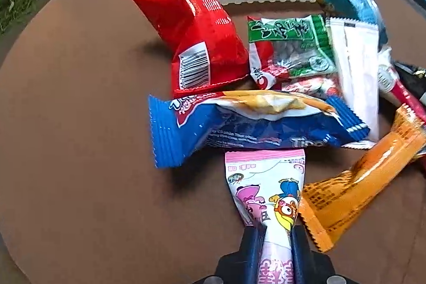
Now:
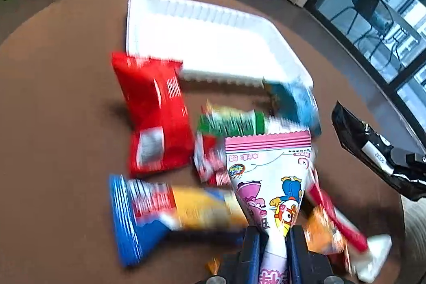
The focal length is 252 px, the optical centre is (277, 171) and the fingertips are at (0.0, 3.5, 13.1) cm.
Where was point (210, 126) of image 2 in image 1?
[262, 31]
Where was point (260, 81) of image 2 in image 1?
out of view
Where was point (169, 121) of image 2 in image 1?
[210, 33]
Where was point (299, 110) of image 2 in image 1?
[359, 12]
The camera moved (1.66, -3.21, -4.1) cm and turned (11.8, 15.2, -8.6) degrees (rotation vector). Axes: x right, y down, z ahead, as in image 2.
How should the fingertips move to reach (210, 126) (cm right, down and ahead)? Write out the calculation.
In image 1: (262, 31)
Lens distortion: too large to triangulate
Depth by eye ≈ 23.4 cm
Right of the camera ≈ -6.5 cm
Down from the camera ≈ -4.3 cm
From the fingertips = (right, down, depth) - fingertips = (-6.5, -4.3, 23.4) - (0.0, 3.5, 13.1) = (-6.5, -7.8, 10.3) cm
Would the fingertips close on that exact spot? no
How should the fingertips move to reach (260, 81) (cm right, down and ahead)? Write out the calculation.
In image 1: out of view, so can't triangulate
Depth by eye ≈ 32.3 cm
Right of the camera ≈ -2.4 cm
Down from the camera ≈ -12.0 cm
From the fingertips = (right, down, depth) - fingertips = (-2.4, -12.0, 32.3) - (0.0, 3.5, 13.1) = (-2.4, -15.5, 19.2) cm
Would the fingertips close on that exact spot? no
